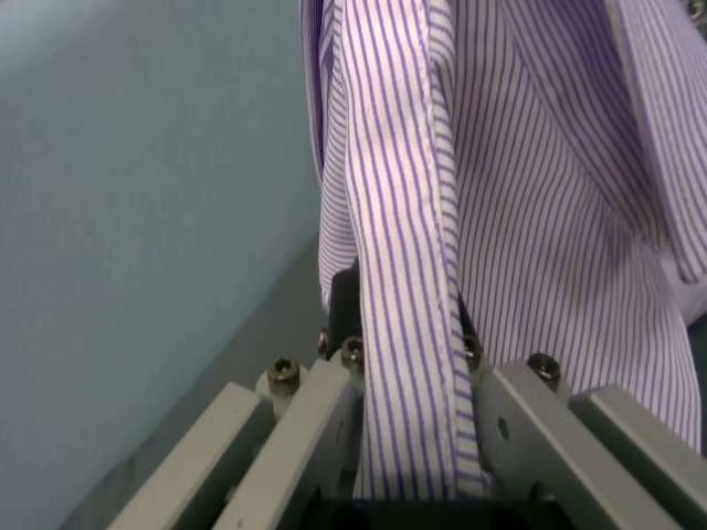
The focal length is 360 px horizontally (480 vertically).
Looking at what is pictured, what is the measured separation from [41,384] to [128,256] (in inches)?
5.62

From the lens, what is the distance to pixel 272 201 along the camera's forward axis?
55.6 cm

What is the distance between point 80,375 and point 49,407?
0.127 feet

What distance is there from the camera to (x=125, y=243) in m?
0.440

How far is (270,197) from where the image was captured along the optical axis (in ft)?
1.814

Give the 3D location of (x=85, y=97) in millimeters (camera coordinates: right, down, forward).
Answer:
(-288, -138, 384)

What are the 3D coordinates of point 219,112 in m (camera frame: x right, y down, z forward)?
(-0.176, -0.156, 0.478)

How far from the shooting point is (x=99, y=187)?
1.343 ft

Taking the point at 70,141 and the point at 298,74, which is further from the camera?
the point at 298,74

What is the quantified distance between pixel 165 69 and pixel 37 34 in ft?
0.382

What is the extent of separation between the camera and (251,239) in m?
0.541

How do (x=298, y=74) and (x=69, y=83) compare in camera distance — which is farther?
(x=298, y=74)

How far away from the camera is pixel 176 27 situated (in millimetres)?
428

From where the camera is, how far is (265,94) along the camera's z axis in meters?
0.515

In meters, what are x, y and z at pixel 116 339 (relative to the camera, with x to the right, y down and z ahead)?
(-0.297, 0.069, 0.450)

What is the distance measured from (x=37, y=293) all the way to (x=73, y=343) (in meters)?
0.059

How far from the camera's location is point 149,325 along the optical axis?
46.7cm

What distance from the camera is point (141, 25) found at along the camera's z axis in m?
0.405

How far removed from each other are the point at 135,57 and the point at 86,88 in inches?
2.27

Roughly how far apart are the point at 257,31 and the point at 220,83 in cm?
7.9
